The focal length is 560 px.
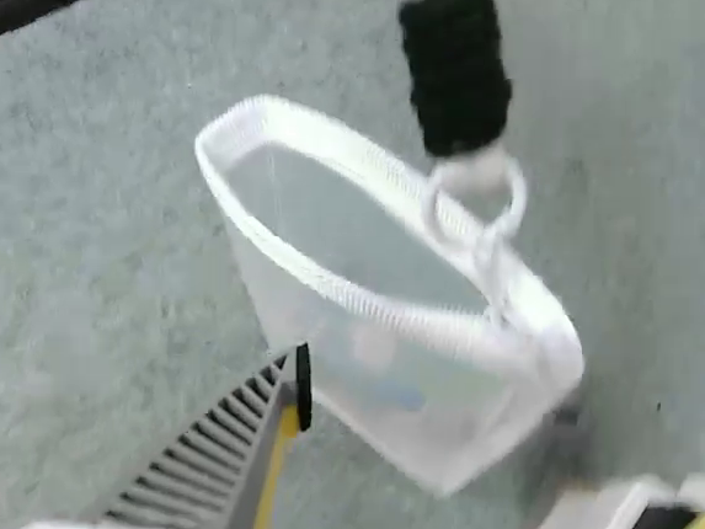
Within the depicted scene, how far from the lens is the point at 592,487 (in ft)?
1.138

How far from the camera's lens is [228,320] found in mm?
357

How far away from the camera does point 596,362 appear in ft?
1.255

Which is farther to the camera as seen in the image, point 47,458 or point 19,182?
point 19,182

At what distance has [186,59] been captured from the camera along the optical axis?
17.56 inches

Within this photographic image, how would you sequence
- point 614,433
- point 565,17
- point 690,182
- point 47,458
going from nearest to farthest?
1. point 47,458
2. point 614,433
3. point 690,182
4. point 565,17

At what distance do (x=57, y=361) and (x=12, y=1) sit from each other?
50.89 inches

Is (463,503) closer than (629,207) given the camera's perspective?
Yes

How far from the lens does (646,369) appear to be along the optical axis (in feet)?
1.266

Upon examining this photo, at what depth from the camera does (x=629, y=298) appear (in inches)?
16.04

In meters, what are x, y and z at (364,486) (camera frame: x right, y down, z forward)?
(0.007, 0.130, 0.327)

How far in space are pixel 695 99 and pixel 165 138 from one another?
17.78 inches

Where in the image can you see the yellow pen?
(270, 477)

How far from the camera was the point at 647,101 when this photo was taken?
0.493 meters

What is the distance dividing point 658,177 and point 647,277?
0.094 meters

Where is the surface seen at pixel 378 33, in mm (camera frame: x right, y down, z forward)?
(22, -200, 488)

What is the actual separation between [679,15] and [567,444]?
17.49 inches

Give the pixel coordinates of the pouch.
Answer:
(370, 299)

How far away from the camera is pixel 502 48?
0.498 metres
